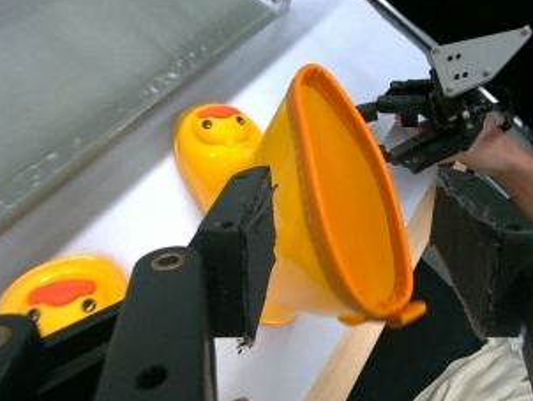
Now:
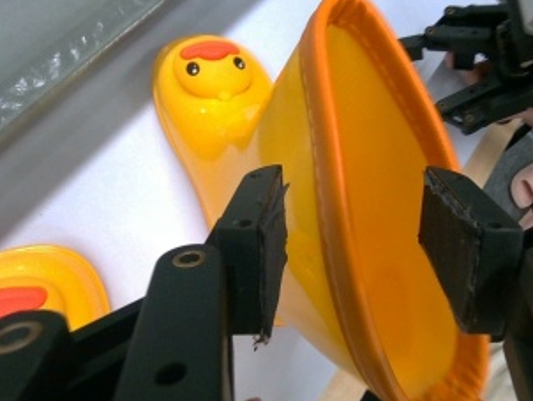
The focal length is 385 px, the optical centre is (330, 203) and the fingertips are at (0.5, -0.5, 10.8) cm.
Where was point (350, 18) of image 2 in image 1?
[316, 80]
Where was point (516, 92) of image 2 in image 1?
[447, 139]
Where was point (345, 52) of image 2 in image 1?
[315, 101]
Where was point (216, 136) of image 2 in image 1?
[222, 173]
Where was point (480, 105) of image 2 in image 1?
[422, 150]
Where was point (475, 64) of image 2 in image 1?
[419, 123]
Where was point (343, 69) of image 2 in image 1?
[315, 113]
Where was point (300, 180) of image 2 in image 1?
[289, 191]
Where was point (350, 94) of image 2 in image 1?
[321, 129]
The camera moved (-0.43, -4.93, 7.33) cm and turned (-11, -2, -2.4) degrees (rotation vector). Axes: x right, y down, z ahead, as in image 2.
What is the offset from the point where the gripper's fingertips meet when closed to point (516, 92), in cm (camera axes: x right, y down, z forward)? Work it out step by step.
In image 1: (447, 139)
Lens distortion: small
With the camera's turn undone = (447, 139) rotated by (11, 2, 2.4) degrees = (473, 64)
Disparity in x = 473 - 516 = -43 px
Pixels from centre = 473 - 330 = 143 px
Depth = (focal length * move right - pixels from centre * move ahead) / disparity = (385 * (-0.43) - 143 * 7.33) / (-43) = (-165.55 - 1048.19) / (-43) = -1213.74 / (-43) = 28.2 cm
Right of the camera = (x - centre x) * depth / focal length = (516 - 330) * 28.2 / 385 = 13.6 cm
Down from the camera = (y - centre y) * depth / focal length = (92 - 203) * 28.2 / 385 = -8.1 cm
From the fingertips = (right, down, depth) - fingertips = (13.6, -8.1, 28.2) - (0.5, -0.5, 10.8) = (13.1, -7.6, 17.4) cm
Between the fingers? no
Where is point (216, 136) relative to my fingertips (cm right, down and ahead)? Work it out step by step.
In image 1: (222, 173)
Lens distortion: small
With the camera's turn undone = (222, 173) rotated by (11, 2, 2.4) degrees = (236, 93)
Disparity in y = 93 - 136 = -43 px
Pixels from centre = 93 - 203 = -110 px
Depth = (focal length * move down - pixels from centre * move ahead) / disparity = (385 * (-4.93) - (-110) * 7.33) / (-43) = (-1898.05 - (-806.3)) / (-43) = -1091.75 / (-43) = 25.4 cm
Right of the camera = (x - centre x) * depth / focal length = (216 - 330) * 25.4 / 385 = -7.5 cm
Down from the camera = (y - centre y) * depth / focal length = (136 - 203) * 25.4 / 385 = -4.4 cm
From the fingertips = (right, down, depth) - fingertips = (-7.5, -4.4, 25.4) - (0.5, -0.5, 10.8) = (-8.0, -3.9, 14.6) cm
Between the fingers? no
